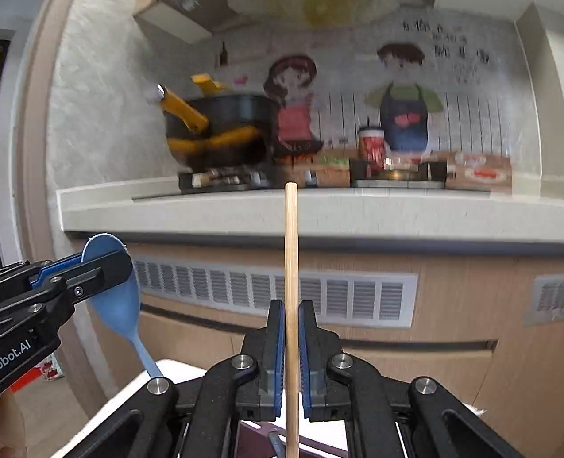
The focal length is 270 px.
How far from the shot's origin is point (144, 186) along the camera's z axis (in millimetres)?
829

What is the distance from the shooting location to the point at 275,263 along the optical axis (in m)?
0.383

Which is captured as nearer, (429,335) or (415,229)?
(415,229)

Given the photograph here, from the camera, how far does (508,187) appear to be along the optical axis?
665 millimetres

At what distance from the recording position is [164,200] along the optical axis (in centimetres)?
40.3

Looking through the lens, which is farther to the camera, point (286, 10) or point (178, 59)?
point (178, 59)

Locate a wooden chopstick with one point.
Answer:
(291,255)

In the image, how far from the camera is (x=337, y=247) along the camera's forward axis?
0.350 metres

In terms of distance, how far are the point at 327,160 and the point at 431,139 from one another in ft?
1.175

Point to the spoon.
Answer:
(113, 295)

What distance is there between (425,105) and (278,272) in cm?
74.6

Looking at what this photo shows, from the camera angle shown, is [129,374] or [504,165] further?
[504,165]

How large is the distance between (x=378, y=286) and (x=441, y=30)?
93.4 centimetres

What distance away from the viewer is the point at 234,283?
16.21 inches

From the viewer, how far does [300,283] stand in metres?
0.375

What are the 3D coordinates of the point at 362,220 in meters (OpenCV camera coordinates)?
(0.093, -0.011, 0.308)

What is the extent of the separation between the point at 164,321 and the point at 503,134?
1.112 meters

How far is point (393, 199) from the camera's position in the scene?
11.44 inches

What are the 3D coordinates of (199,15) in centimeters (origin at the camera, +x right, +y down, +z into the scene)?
(-31.6, -80.5, 75.8)
